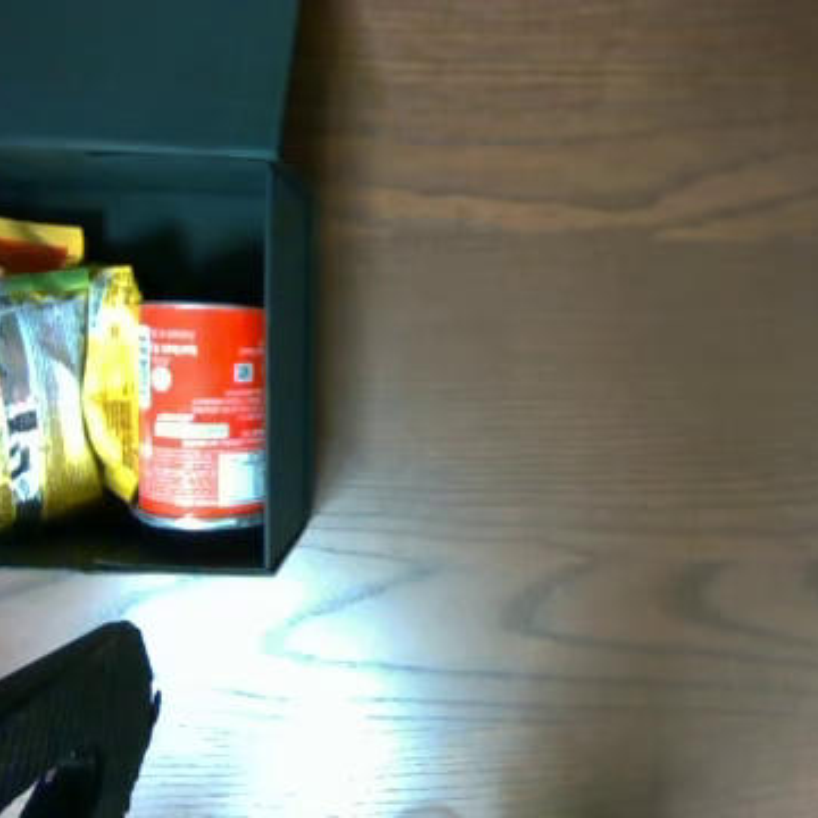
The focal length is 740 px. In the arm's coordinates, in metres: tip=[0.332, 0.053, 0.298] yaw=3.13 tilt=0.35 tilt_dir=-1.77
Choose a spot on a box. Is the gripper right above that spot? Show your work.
Box: pixel (64, 112)
Where the gripper would land: (460, 421)
Gap right in the picture ~ -0.162 m
Gap up in the picture ~ 0.135 m
Picture right, in the arm's axes = (cos(yaw), sin(yaw)) = (cos(3.13), sin(3.13)) = (-1.000, 0.012)
Picture up, in the arm's axes = (-sin(yaw), cos(yaw)) = (-0.012, -1.000)
Move = gap right * picture right + gap up * picture up = -0.162 * (-1.000, 0.012) + 0.135 * (-0.012, -1.000) = (0.160, -0.137) m
New position = tip + move = (0.332, 0.053) + (0.160, -0.137) = (0.492, -0.084) m
Distance to move = sqrt(0.160**2 + (-0.137)**2) = 0.211 m
Lined up (within 0.02 m)? 0.211 >= 0.02, so no
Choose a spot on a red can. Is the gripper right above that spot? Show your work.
Red can: pixel (201, 339)
Where the gripper would land: (460, 421)
Gap right in the picture ~ -0.116 m
Gap up in the picture ~ 0.044 m
Picture right, in the arm's axes = (cos(yaw), sin(yaw)) = (cos(3.13), sin(3.13)) = (-1.000, 0.012)
Picture up, in the arm's axes = (-sin(yaw), cos(yaw)) = (-0.012, -1.000)
Move = gap right * picture right + gap up * picture up = -0.116 * (-1.000, 0.012) + 0.044 * (-0.012, -1.000) = (0.115, -0.045) m
New position = tip + move = (0.332, 0.053) + (0.115, -0.045) = (0.447, 0.008) m
Distance to move = sqrt(0.115**2 + (-0.045)**2) = 0.123 m
Lined up (within 0.02 m)? 0.123 >= 0.02, so no
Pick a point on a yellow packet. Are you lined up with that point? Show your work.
Yellow packet: pixel (110, 371)
Where the gripper would land: (460, 421)
Gap right in the picture ~ -0.166 m
Gap up in the picture ~ 0.028 m
Picture right, in the arm's axes = (cos(yaw), sin(yaw)) = (cos(3.13), sin(3.13)) = (-1.000, 0.012)
Picture up, in the arm's axes = (-sin(yaw), cos(yaw)) = (-0.012, -1.000)
Move = gap right * picture right + gap up * picture up = -0.166 * (-1.000, 0.012) + 0.028 * (-0.012, -1.000) = (0.166, -0.030) m
New position = tip + move = (0.332, 0.053) + (0.166, -0.030) = (0.498, 0.023) m
Distance to move = sqrt(0.166**2 + (-0.030)**2) = 0.169 m
Lined up (within 0.02 m)? 0.169 >= 0.02, so no
